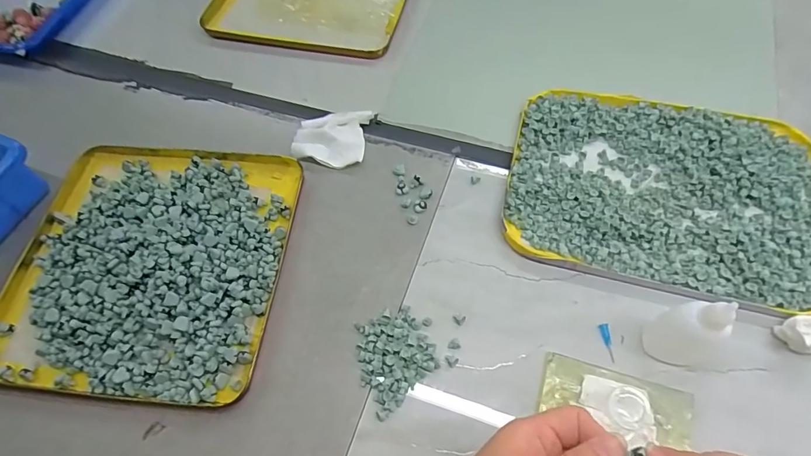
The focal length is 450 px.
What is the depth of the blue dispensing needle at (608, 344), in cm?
36.1
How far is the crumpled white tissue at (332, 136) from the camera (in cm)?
47.3
